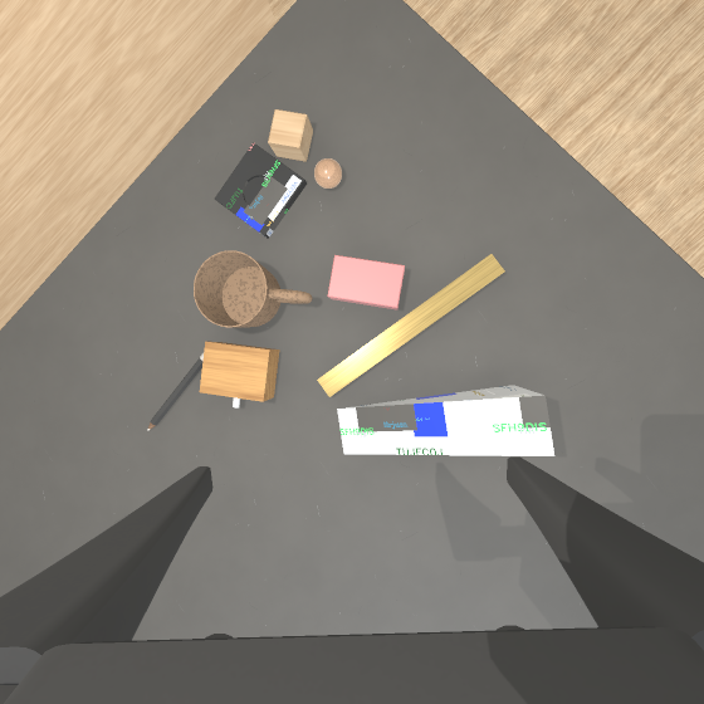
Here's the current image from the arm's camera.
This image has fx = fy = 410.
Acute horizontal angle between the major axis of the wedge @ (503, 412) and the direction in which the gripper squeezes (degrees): 7 deg
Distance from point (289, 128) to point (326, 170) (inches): 2.1 inches
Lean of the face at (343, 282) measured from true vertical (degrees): 90 deg
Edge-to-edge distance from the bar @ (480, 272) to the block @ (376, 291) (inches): 0.4 inches
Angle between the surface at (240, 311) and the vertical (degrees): 90 deg
